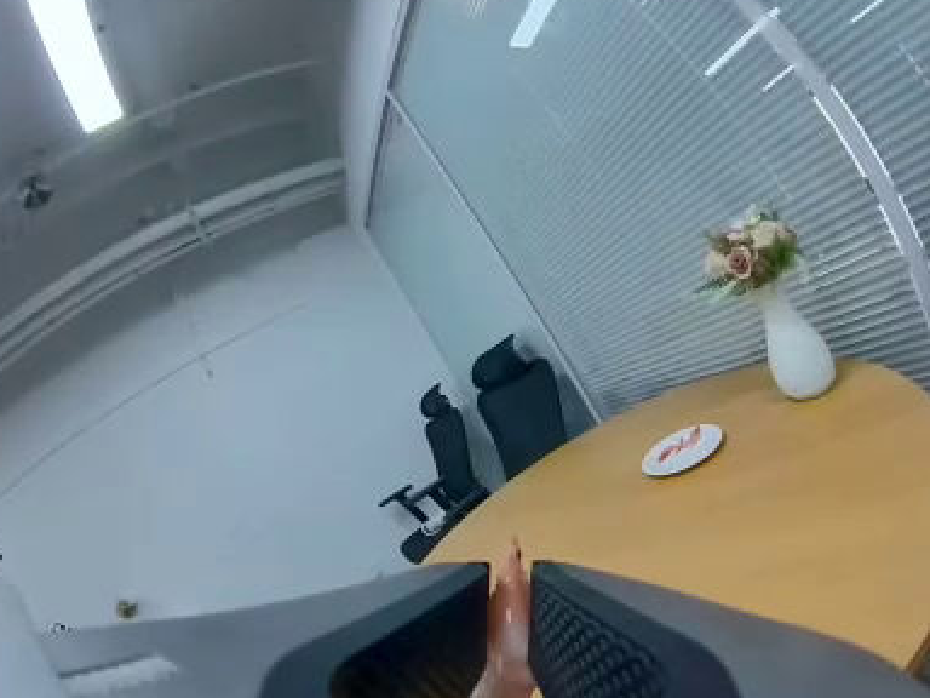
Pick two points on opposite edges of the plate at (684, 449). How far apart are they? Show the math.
Real span ≈ 15.2 cm
Edge pixels: (642, 467), (723, 434)
Span in the image = √((723 - 642)² + (467 - 434)²) = 87 px
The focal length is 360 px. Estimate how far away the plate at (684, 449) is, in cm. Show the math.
Distance = focal length · real span / span in the image = 360 · 15.2 / 87 = 62.9 cm
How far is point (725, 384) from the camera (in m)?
0.785
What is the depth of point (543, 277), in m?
1.241
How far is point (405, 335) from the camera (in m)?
2.372
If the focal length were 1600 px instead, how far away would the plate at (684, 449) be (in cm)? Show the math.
Distance = focal length · real span / span in the image = 1600 · 15.2 / 87 = 279.5 cm
